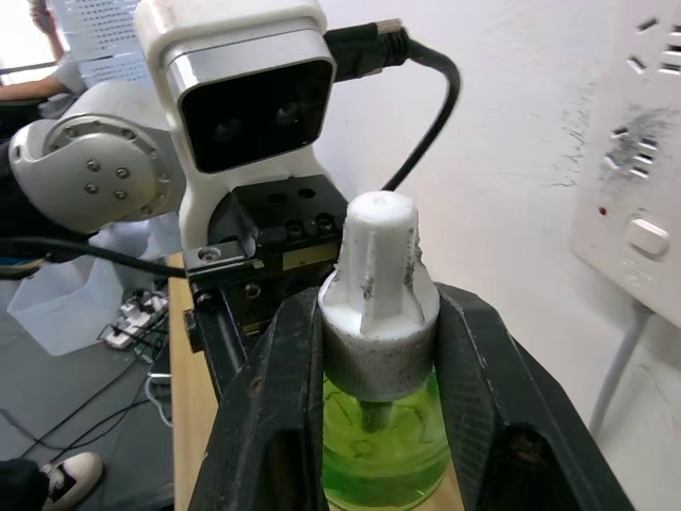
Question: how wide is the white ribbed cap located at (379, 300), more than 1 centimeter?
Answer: Yes.

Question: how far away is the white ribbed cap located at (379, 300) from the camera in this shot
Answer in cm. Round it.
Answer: 8 centimeters.

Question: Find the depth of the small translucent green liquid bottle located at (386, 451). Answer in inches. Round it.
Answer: 4 inches.

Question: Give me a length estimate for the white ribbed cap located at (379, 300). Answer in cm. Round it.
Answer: 4 centimeters.

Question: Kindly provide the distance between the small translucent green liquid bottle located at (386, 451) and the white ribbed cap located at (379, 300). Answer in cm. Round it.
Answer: 4 centimeters.

